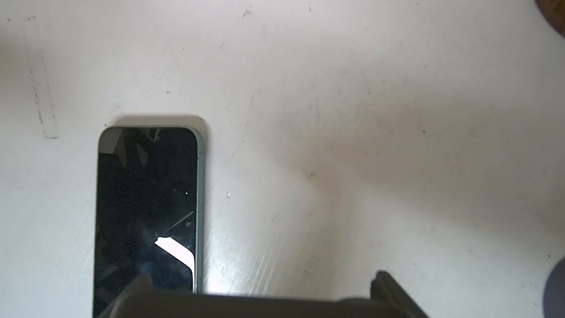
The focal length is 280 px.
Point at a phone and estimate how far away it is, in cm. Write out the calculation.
Position in the image: (151, 159)
Opposite edges: (95, 222), (202, 224)
Size in the image = sqrt((202 - 95)^2 + (224 - 222)^2) = 107 px
Physical size: about 7.3 cm
Depth = focal length * physical size / size in the image = 280 * 7.3 / 107 = 19.1 cm
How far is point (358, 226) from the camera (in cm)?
16.8
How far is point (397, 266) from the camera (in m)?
0.16
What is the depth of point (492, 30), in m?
0.17
